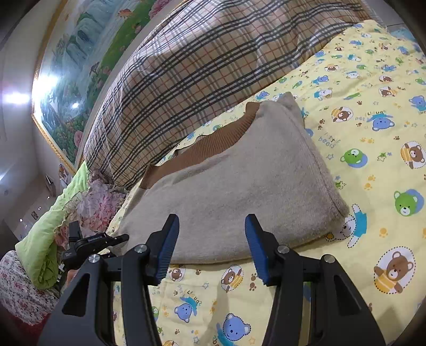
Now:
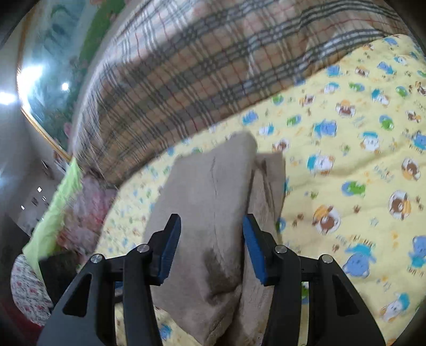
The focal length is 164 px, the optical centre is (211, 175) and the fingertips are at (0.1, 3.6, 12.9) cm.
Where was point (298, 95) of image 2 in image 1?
[297, 73]
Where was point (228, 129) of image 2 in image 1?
[244, 106]
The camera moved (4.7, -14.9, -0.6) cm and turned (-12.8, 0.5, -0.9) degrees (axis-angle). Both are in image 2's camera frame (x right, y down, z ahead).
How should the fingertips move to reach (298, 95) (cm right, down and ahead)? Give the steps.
Same point in image 1: (297, 73)
Lens distortion: too large to triangulate
Depth: about 23.1 cm
Right of the camera: about 15.2 cm
Down from the camera: about -14.0 cm
From the fingertips = (right, down, depth) - fingertips = (15.2, -14.0, 23.1) - (0.1, 3.6, 12.9) = (15.1, -17.6, 10.2) cm
Between the fingers? no
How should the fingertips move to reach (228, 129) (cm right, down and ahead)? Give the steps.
Same point in image 1: (244, 106)
Lens distortion: too large to triangulate
Depth: about 32.9 cm
Right of the camera: about 3.5 cm
Down from the camera: about -9.6 cm
From the fingertips = (right, down, depth) - fingertips = (3.5, -9.6, 32.9) - (0.1, 3.6, 12.9) = (3.4, -13.2, 20.0) cm
Between the fingers? no
